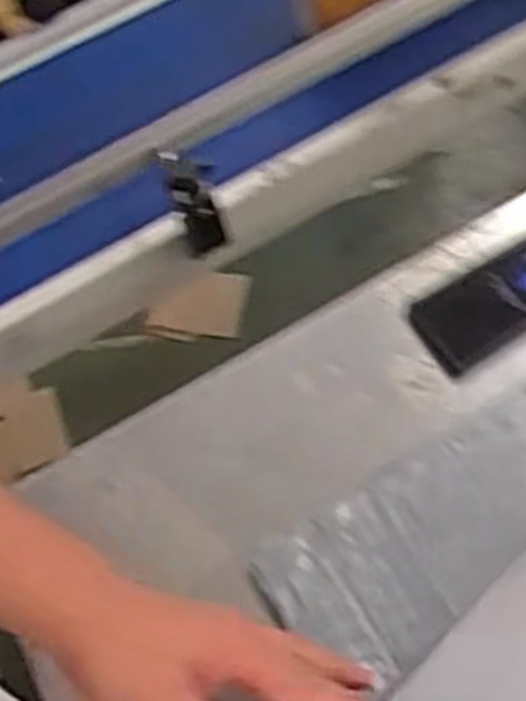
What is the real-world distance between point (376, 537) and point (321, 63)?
54.3 centimetres

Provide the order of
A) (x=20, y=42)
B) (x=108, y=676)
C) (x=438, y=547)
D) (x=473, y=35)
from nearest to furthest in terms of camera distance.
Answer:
1. (x=108, y=676)
2. (x=438, y=547)
3. (x=473, y=35)
4. (x=20, y=42)

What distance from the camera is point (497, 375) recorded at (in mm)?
771

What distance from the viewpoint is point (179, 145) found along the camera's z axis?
1018 mm

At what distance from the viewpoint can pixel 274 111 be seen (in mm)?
1062

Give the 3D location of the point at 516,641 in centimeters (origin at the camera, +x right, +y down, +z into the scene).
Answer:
(14.3, 15.9, 57.0)

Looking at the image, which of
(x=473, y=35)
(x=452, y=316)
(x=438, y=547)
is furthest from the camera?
(x=473, y=35)

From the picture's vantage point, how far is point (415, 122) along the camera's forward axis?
1.08m

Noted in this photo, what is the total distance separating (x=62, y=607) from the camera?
0.55 meters

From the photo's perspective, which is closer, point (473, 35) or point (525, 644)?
point (525, 644)

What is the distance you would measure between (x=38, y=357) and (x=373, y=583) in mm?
546

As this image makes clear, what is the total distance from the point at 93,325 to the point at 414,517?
1.686 ft

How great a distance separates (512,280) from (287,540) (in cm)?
27.7

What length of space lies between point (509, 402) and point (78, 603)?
366 mm

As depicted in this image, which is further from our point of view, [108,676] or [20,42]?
[20,42]

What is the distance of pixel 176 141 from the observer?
1.00m

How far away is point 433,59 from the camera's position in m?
1.07

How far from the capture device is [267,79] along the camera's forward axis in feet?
3.33

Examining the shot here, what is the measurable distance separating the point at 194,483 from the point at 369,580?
147mm

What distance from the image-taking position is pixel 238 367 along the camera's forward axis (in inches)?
31.26

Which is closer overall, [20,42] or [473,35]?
[473,35]

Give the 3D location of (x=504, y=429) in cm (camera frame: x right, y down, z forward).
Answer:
(18.2, 5.8, 74.1)

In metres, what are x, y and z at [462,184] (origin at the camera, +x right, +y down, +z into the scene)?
(0.393, -0.327, 1.886)
